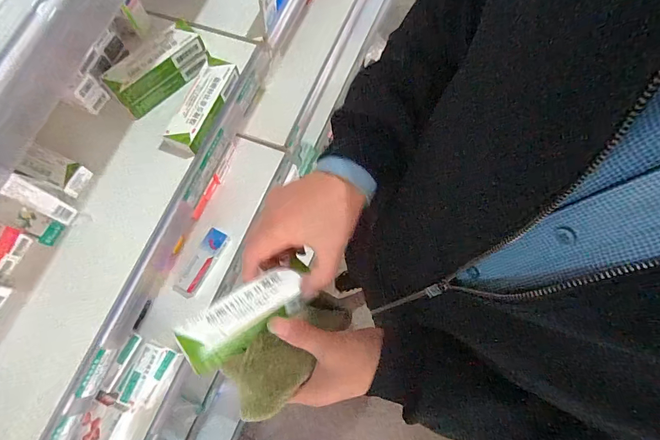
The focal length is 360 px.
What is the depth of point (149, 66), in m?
0.482
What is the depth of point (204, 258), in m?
0.739
